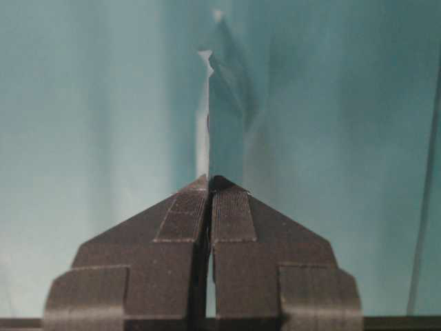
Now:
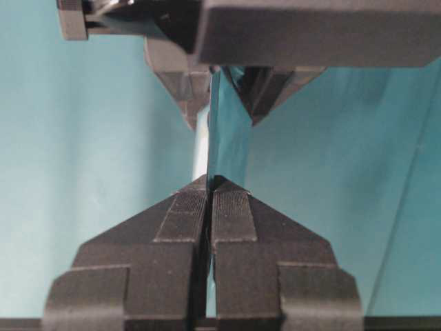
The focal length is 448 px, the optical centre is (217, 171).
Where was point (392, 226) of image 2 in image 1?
[413, 225]
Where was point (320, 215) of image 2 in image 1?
[335, 217]
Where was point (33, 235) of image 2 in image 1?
[58, 253]
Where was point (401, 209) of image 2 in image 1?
[420, 206]
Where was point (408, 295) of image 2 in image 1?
out of view
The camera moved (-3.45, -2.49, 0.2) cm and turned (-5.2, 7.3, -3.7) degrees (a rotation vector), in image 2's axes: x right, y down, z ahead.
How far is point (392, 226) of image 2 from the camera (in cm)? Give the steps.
Same point in image 1: (413, 225)
Lens distortion: small
Without the rotation = (413, 225) rotated by (5.2, -7.3, 3.7) degrees = (345, 193)
Shift in x = 345 - 392 = -47 px
Pixels from centre = 345 - 217 = 128 px
Depth = (focal length × move right - pixels from centre × move ahead) / shift = (448 × (-3.45) - 128 × 0.2) / (-47) = (-1545.6 - 25.6) / (-47) = -1571.2 / (-47) = 33.4 cm
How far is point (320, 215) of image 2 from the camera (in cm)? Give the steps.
Same point in image 1: (335, 217)
Lens distortion: small
Without the rotation = (335, 217) rotated by (5.2, -7.3, 3.7) degrees = (273, 181)
Shift in x = 273 - 320 = -47 px
Pixels from centre = 273 - 217 = 56 px
Depth = (focal length × move right - pixels from centre × move ahead) / shift = (448 × (-3.45) - 56 × 0.2) / (-47) = (-1545.6 - 11.2) / (-47) = -1556.8 / (-47) = 33.1 cm
